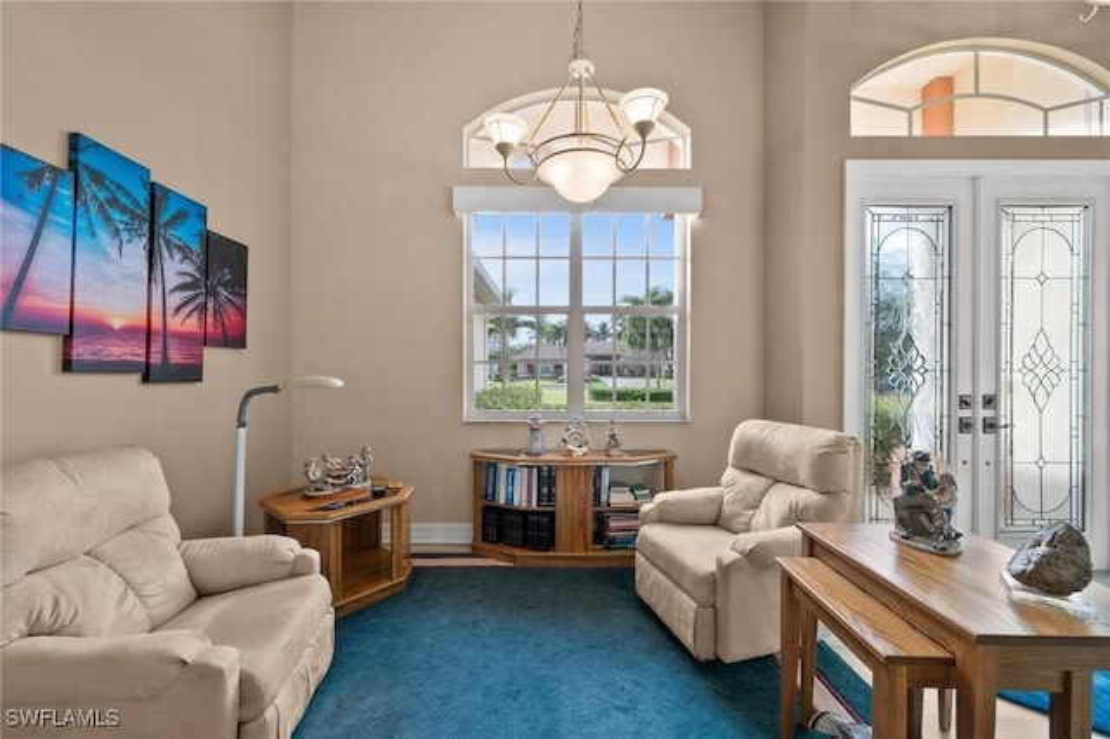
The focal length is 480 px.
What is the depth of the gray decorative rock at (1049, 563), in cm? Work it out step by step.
Edges: (1006, 569), (1093, 569)
Actual size ≈ 23.2 cm
Size in pixels = 1093 - 1006 = 87 px
Depth = focal length * actual size / size in pixels = 480 * 23.2 / 87 = 128.0 cm
